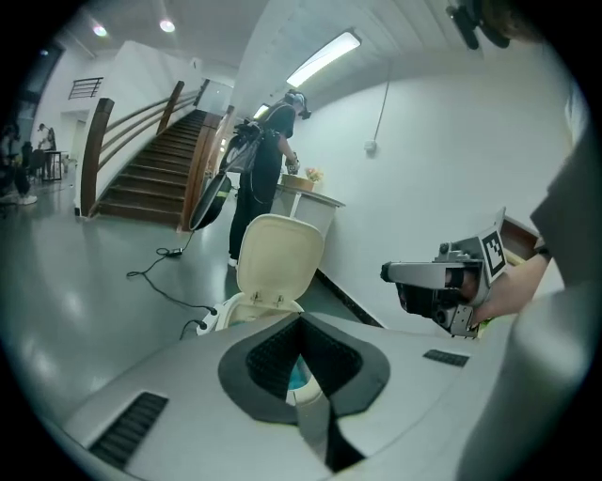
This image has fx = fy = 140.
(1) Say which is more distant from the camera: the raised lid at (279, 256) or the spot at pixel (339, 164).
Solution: The spot at pixel (339, 164).
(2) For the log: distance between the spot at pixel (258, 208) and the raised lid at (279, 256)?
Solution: 690 mm.
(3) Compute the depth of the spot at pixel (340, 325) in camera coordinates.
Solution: 82 mm.
